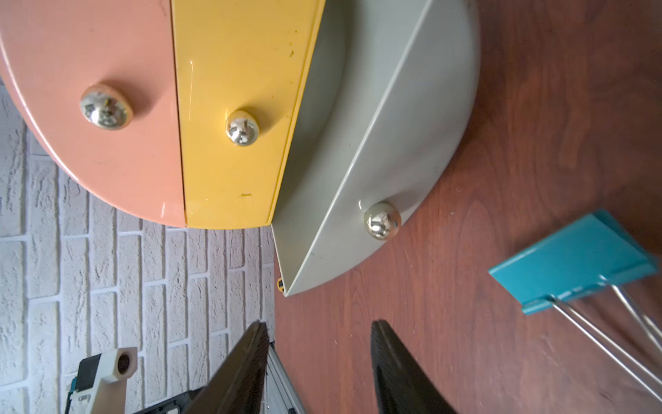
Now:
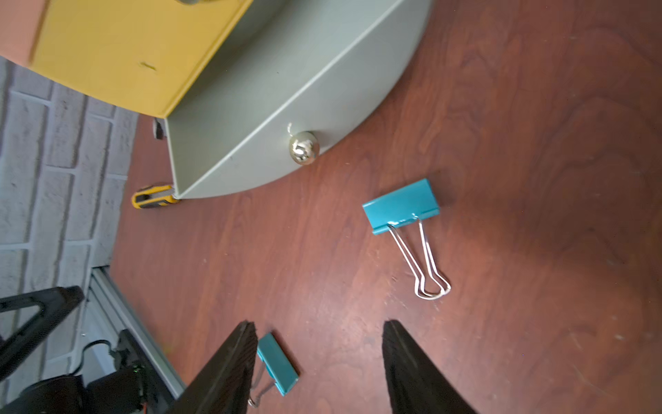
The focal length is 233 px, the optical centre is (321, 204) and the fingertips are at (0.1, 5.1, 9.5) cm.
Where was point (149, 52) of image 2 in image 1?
[243, 185]
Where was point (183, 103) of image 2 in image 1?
[280, 206]
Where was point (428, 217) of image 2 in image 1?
[631, 278]
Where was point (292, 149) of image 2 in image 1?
[368, 227]
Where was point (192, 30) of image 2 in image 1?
[259, 158]
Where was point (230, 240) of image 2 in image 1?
[352, 320]
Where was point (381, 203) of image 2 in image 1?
[523, 263]
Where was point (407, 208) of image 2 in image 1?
[579, 267]
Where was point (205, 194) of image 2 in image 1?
[307, 287]
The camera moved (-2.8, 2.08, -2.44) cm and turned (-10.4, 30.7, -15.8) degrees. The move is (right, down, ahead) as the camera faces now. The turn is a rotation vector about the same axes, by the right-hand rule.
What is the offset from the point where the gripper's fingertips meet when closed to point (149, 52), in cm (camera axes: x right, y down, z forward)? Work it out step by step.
Match in image 1: (243, 185)
Lens distortion: small
Without the rotation = (243, 185) rotated by (10.4, -30.7, 15.8) degrees = (64, 67)
Shift in x = 64 − 149 = -85 px
Pixels from centre = 64 − 321 = -257 px
Depth = (focal length × move right − pixels from centre × move ahead) / shift = (233 × (-2.8) − (-257) × (-2.44)) / (-85) = (-652.4 − 627.08) / (-85) = -1279.48 / (-85) = 15.1 cm
Right of the camera ≈ -11.2 cm
Down from the camera ≈ -9.2 cm
From the fingertips = (right, down, depth) − fingertips = (-11.2, -9.2, 15.1) − (0.1, 5.1, 9.5) = (-11.3, -14.3, 5.6) cm
Is that point where the fingertips would close? no
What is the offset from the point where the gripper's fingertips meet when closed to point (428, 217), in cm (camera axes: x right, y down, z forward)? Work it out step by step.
Match in image 1: (631, 278)
Lens distortion: small
Without the rotation = (631, 278) rotated by (10.4, -30.7, 15.8) degrees = (398, 254)
Shift in y = 254 − 217 = 37 px
Pixels from centre = 254 − 204 = 50 px
Depth = (focal length × move down − pixels from centre × move ahead) / shift = (233 × 2.08 − 50 × (-2.44)) / 37 = (484.64 − (-122)) / 37 = 606.64 / 37 = 16.4 cm
Right of the camera = (x − centre x) × depth / focal length = (428 − 321) × 16.4 / 233 = 7.5 cm
Down from the camera = (y − centre y) × depth / focal length = (217 − 204) × 16.4 / 233 = 0.9 cm
From the fingertips = (right, down, depth) − fingertips = (7.5, 0.9, 16.4) − (0.1, 5.1, 9.5) = (7.4, -4.2, 6.9) cm
Is that point where the fingertips would close? no
